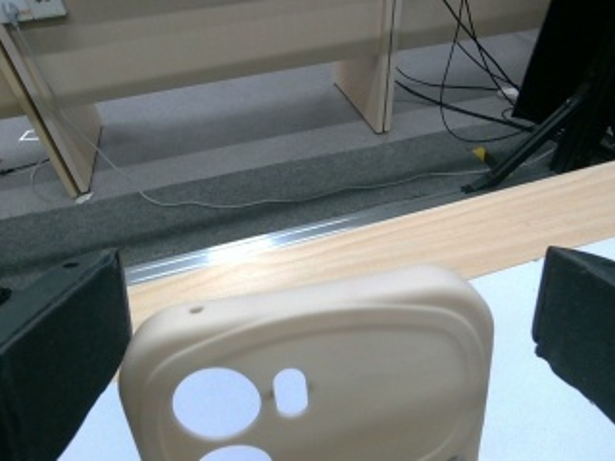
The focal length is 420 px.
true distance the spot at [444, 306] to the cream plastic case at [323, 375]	0.028 m
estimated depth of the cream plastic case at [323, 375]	0.083 m
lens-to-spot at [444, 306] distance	0.082 m
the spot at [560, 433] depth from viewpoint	0.221 m
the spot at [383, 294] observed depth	0.081 m
